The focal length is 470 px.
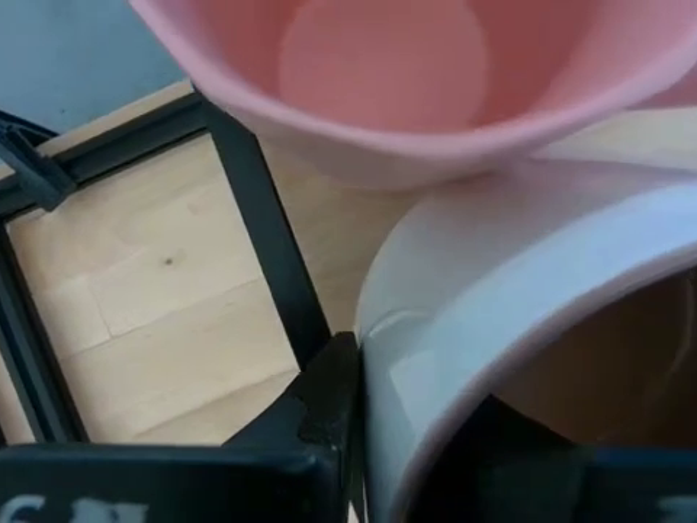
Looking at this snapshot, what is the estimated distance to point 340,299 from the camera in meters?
0.298

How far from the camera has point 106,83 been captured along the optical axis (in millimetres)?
1061

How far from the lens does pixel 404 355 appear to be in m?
0.080

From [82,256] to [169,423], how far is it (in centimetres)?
12.4

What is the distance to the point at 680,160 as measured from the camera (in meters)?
0.294

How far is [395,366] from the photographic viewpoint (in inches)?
3.16

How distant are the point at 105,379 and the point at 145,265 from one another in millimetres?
81

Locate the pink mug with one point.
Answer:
[434,80]

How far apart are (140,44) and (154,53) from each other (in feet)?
0.136

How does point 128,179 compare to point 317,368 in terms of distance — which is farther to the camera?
point 128,179

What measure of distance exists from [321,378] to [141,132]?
10.34 inches

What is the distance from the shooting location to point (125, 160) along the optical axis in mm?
290

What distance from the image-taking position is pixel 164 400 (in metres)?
0.299

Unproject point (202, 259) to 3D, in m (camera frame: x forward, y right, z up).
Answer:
(0.299, -0.095, 0.001)

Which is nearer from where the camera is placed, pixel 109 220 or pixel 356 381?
pixel 356 381

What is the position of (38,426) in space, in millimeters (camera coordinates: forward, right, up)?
(287, -199, -106)

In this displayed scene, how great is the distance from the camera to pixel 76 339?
0.300 metres
